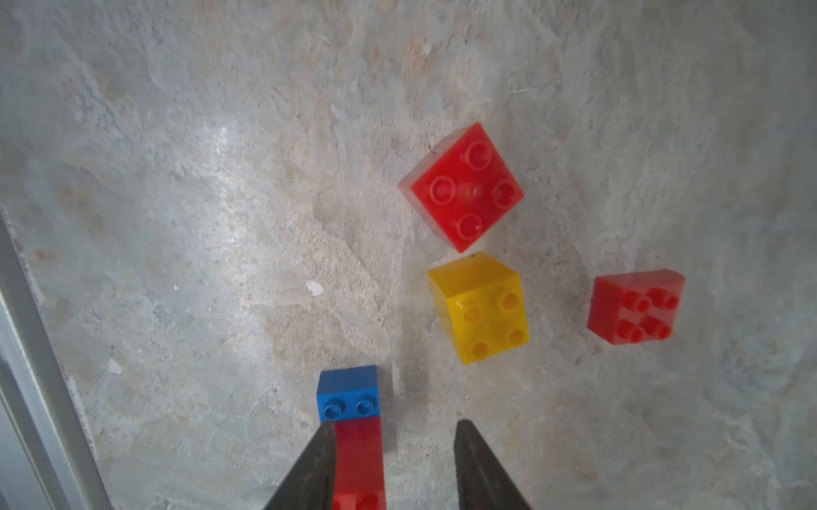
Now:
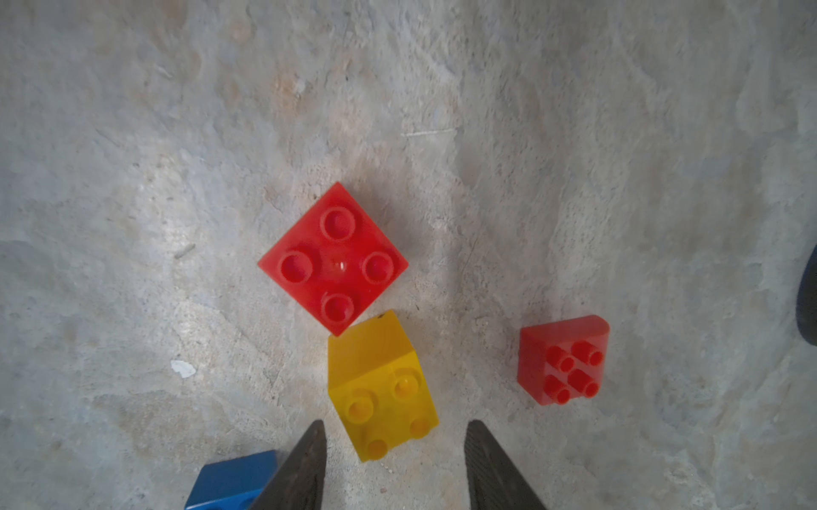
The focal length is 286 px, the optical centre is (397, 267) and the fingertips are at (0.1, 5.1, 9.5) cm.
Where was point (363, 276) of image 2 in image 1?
[492, 200]
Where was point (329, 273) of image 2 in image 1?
[463, 198]
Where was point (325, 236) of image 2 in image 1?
[468, 165]
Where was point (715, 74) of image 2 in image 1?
out of view
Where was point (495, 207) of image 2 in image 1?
[583, 160]
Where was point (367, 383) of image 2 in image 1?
[479, 296]
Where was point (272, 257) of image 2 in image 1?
[425, 181]
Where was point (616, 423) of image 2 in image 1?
[679, 378]
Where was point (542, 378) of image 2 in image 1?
[616, 320]
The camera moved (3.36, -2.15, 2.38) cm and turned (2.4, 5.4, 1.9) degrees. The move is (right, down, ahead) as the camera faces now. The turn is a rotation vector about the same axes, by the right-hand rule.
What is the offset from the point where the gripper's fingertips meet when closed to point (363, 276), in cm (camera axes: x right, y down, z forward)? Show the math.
Same point in image 1: (492, 200)
Lens distortion: small
Without the rotation = (492, 200) rotated by (-2.4, -5.4, -1.9) degrees = (460, 212)
Shift in x = 460 − 363 = 97 px
Pixels from centre = 460 − 397 = 63 px
Depth = (focal length × move right − pixels from centre × move ahead) / shift = (286 × 3.36 − 63 × 2.38) / 97 = (960.96 − 149.94) / 97 = 811.02 / 97 = 8.4 cm
Right of the camera = (x − centre x) × depth / focal length = (363 − 397) × 8.4 / 286 = -1.0 cm
Down from the camera = (y − centre y) × depth / focal length = (276 − 267) × 8.4 / 286 = 0.3 cm
From the fingertips = (right, down, depth) − fingertips = (-1.0, 0.3, 8.4) − (0.1, 5.1, 9.5) = (-1.1, -4.8, -1.1) cm
Would closing now pinch that exact spot? no
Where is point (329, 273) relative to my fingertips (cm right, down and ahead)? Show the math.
Same point in image 1: (463, 198)
Lens distortion: small
Without the rotation = (463, 198) rotated by (-2.4, -5.4, -1.9) degrees = (433, 210)
Shift in x = 433 − 329 = 104 px
Pixels from centre = 433 − 397 = 36 px
Depth = (focal length × move right − pixels from centre × move ahead) / shift = (286 × 3.36 − 36 × 2.38) / 104 = (960.96 − 85.68) / 104 = 875.28 / 104 = 8.4 cm
Right of the camera = (x − centre x) × depth / focal length = (329 − 397) × 8.4 / 286 = -2.0 cm
Down from the camera = (y − centre y) × depth / focal length = (273 − 267) × 8.4 / 286 = 0.2 cm
From the fingertips = (right, down, depth) − fingertips = (-2.0, 0.2, 8.4) − (0.1, 5.1, 9.5) = (-2.1, -4.9, -1.1) cm
Would closing now pinch that exact spot? no
